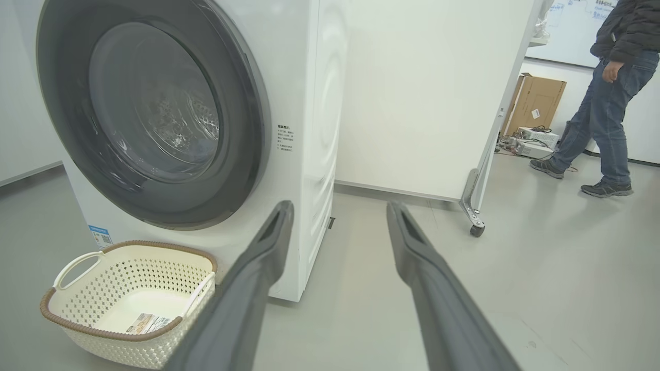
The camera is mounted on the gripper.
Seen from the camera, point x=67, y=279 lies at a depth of 466 millimeters.
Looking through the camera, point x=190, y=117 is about 473 millimeters away.
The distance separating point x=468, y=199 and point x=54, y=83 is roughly 1245 millimeters.
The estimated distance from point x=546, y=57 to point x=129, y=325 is 3309 millimeters.
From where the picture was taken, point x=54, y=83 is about 430 millimeters away.
